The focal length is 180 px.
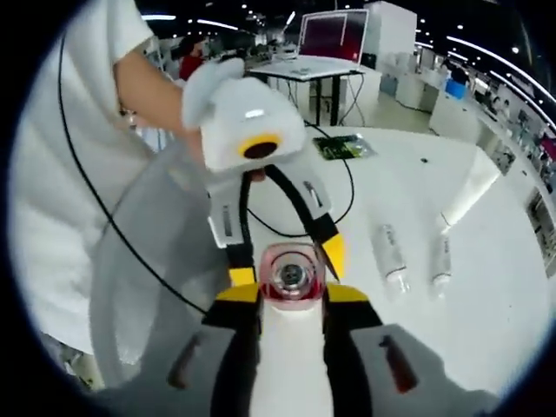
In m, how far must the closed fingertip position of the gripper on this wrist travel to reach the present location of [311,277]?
0.023

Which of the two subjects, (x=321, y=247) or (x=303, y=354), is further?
(x=303, y=354)

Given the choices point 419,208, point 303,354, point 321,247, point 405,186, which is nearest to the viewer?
point 321,247

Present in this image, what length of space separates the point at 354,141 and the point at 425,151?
261mm

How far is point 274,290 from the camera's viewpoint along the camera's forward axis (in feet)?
0.334

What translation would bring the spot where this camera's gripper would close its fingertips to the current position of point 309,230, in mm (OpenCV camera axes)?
(7, -31, 36)

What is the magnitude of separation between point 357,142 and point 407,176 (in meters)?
0.172

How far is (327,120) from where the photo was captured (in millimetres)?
1953

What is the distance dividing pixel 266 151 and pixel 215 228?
79 mm

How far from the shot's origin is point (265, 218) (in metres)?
0.324

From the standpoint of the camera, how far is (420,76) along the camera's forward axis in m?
2.054

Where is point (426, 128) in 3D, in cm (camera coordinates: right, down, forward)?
(225.8, -125.1, 220.4)

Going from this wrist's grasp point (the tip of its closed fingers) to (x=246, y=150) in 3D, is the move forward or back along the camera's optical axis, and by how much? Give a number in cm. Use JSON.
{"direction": "back", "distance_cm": 2.3}

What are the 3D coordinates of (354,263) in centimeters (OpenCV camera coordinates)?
(10.2, 9.4, 26.2)

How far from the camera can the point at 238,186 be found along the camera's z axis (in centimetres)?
14.9

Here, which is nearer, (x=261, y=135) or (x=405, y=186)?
(x=261, y=135)

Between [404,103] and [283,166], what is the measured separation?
392.9 centimetres

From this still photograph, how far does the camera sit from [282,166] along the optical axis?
6.13 inches

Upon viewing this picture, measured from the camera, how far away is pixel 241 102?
91 mm

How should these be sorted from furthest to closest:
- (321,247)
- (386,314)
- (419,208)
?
1. (419,208)
2. (386,314)
3. (321,247)

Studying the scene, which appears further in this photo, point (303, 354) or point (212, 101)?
point (303, 354)

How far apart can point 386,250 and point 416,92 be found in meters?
3.800

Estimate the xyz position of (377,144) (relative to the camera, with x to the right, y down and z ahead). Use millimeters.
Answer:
(256, -172, 470)

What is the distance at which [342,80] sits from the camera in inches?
61.34

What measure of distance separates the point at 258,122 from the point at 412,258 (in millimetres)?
315

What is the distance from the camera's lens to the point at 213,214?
0.146m

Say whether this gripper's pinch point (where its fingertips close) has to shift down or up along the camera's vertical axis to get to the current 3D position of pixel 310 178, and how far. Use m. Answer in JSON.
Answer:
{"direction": "up", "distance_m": 0.077}
